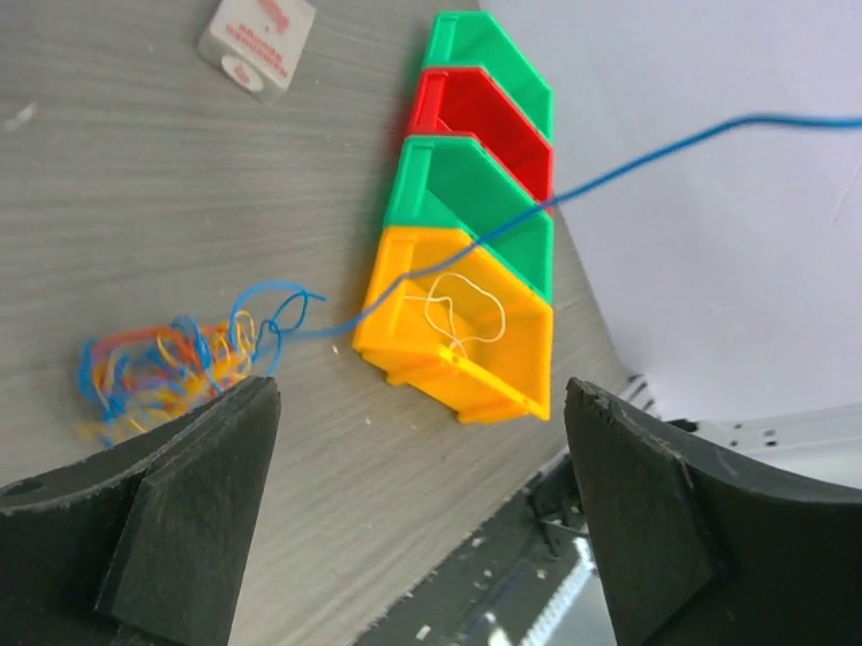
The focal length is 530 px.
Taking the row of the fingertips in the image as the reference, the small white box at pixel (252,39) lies above it.
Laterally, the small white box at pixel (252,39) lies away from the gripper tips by 134 millimetres to the left.
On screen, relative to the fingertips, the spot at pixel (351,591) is lower.
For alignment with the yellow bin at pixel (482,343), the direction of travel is right.
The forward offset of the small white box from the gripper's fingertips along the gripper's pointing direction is 354 millimetres.
